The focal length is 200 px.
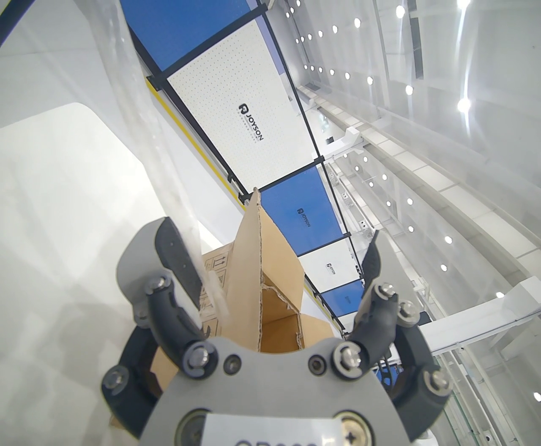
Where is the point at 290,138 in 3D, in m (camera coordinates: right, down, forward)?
(0.157, -0.923, 2.202)

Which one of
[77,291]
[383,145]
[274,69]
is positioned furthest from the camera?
[383,145]

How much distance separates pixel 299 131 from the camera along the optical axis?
215.9cm

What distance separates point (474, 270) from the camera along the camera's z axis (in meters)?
6.00

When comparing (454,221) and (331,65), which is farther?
(331,65)

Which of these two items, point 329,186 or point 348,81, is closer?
point 329,186

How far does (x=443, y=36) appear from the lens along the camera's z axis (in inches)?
189.05

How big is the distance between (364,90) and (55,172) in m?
11.12

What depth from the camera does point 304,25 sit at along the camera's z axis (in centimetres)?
927.1

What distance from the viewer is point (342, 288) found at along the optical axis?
425.1 cm

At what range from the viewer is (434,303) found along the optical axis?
7.11 metres

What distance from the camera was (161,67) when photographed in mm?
1702

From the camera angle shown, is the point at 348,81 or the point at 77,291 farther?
the point at 348,81

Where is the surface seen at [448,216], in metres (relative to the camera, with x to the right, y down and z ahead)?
(5.828, -0.203, 6.627)

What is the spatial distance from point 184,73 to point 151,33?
0.37 meters

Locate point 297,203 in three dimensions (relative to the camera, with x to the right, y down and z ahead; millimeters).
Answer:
(292, -264, 2782)

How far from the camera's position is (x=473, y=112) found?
16.530ft

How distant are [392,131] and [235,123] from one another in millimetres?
8878

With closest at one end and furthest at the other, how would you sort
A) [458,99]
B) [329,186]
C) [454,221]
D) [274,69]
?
[274,69], [329,186], [458,99], [454,221]

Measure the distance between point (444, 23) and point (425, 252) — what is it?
766.3 cm

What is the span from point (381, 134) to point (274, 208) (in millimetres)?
8590

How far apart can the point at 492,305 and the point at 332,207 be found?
589.9cm

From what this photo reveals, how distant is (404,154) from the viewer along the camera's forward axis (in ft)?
26.09
